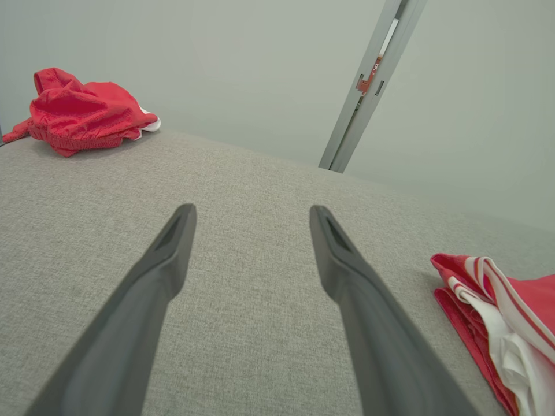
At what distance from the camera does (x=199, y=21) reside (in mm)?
608

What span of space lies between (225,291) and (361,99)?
2.150 ft

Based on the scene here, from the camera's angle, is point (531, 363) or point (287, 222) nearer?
point (531, 363)

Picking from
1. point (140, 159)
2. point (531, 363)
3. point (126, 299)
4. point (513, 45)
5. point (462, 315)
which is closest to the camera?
point (126, 299)

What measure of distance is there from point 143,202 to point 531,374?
1.144ft

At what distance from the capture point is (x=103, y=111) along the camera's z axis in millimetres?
304

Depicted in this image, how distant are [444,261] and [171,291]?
0.288 metres

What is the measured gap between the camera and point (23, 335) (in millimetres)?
158

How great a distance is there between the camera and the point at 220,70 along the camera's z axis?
26.25 inches

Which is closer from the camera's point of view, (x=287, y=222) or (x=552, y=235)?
(x=287, y=222)

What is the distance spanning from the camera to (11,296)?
0.561 feet

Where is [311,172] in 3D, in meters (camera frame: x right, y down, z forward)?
(0.054, -0.058, 0.463)

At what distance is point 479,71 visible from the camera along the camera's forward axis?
680mm

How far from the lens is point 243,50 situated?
25.38 inches

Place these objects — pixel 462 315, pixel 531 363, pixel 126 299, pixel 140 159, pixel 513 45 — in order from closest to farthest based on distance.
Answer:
pixel 126 299
pixel 531 363
pixel 462 315
pixel 140 159
pixel 513 45

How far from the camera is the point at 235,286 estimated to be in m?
0.232

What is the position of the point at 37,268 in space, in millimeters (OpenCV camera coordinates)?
(-180, 47, 190)

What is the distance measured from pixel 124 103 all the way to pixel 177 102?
0.411 m

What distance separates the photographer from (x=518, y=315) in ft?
0.783

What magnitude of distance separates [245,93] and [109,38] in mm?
357

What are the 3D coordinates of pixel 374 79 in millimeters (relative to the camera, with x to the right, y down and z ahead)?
(230, -309, 691)

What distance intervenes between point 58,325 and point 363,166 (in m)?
0.776

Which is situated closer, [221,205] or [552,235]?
[221,205]
